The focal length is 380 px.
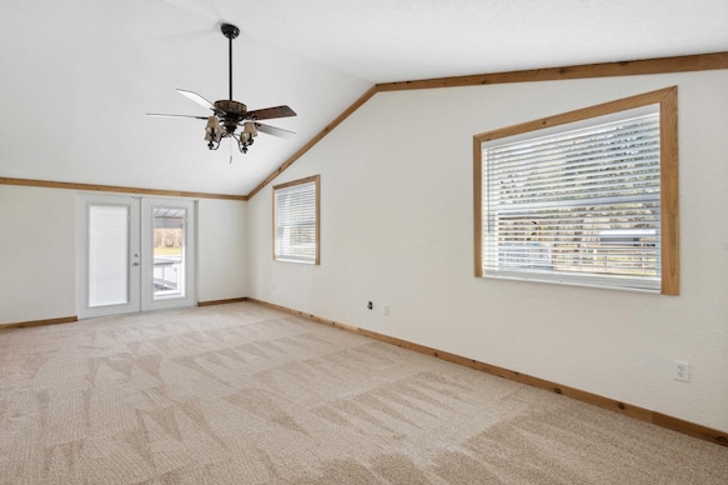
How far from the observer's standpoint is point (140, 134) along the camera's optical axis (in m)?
4.67

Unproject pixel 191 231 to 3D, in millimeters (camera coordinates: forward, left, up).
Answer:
(6949, 3168, 192)

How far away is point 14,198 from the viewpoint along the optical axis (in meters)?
5.27

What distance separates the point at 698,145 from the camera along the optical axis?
2384 mm

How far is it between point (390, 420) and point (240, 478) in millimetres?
1039

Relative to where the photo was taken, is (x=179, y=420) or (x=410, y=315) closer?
(x=179, y=420)

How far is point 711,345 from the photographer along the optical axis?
233 cm

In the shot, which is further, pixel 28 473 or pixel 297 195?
pixel 297 195

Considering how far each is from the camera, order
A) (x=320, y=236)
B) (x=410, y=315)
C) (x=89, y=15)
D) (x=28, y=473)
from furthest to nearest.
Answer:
(x=320, y=236), (x=410, y=315), (x=89, y=15), (x=28, y=473)

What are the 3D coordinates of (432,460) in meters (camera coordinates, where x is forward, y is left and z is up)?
(2.12, -0.39, -1.24)

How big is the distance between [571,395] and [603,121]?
6.98 feet

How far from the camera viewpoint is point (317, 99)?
467 centimetres

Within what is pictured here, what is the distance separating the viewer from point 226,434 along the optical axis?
2.42 m

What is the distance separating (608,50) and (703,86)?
612 millimetres

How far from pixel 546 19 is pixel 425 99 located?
192 centimetres

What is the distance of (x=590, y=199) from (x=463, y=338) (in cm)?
169

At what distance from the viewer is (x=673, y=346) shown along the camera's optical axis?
8.09 ft

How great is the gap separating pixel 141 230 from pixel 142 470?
206 inches

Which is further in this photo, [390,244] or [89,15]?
[390,244]

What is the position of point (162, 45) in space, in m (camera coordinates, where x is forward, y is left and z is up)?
(3.37, 1.78, 1.74)

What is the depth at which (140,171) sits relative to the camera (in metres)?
5.68

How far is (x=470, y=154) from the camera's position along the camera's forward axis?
3.66m

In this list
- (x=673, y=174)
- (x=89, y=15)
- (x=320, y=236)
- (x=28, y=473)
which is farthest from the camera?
(x=320, y=236)
